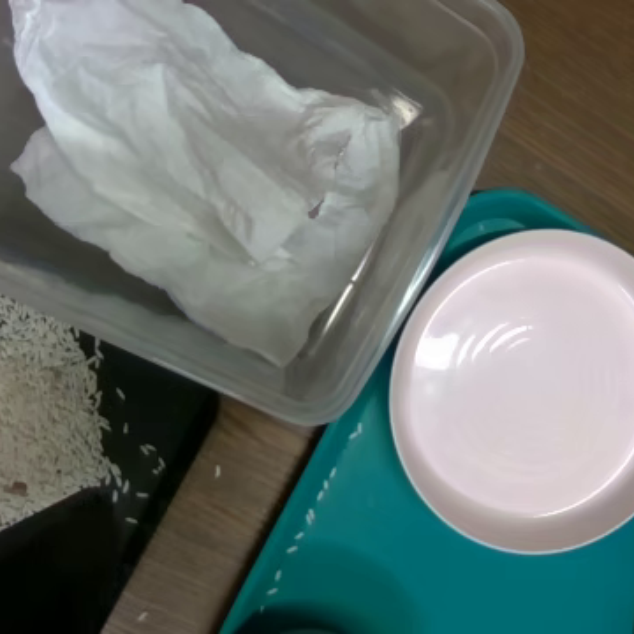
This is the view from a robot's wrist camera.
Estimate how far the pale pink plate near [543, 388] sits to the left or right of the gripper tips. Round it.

right 9 cm

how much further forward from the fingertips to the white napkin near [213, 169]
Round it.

18 cm

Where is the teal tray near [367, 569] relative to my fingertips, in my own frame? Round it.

left 2 cm / down 21 cm / forward 16 cm

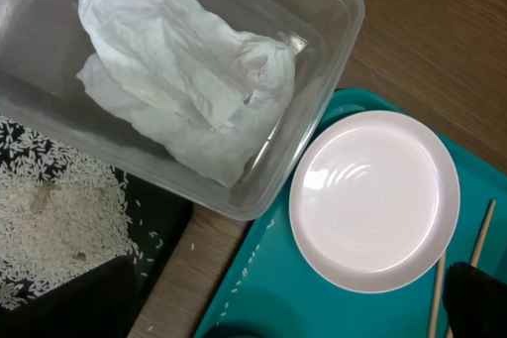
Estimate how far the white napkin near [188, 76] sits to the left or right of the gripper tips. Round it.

left 8 cm

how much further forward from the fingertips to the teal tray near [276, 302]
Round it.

16 cm

